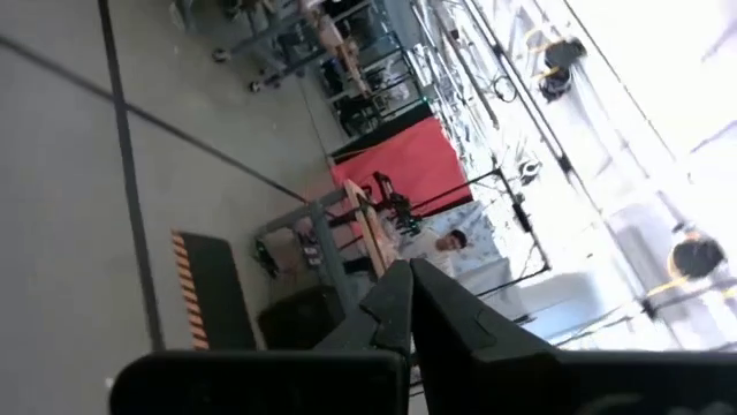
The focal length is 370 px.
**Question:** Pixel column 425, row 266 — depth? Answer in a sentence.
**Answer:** In camera coordinates, pixel column 425, row 266 has a depth of 0.3 feet.

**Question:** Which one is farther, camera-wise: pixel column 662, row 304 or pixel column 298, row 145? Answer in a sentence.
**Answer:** Comparing how far pixel column 662, row 304 and pixel column 298, row 145 are from the camera, the farther is pixel column 298, row 145.

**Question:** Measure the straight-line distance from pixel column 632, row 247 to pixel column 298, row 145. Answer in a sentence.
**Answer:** In the real scene, pixel column 632, row 247 and pixel column 298, row 145 are separated by 12.0 feet, point to point.

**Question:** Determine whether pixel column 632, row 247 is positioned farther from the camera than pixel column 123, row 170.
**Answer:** Yep.

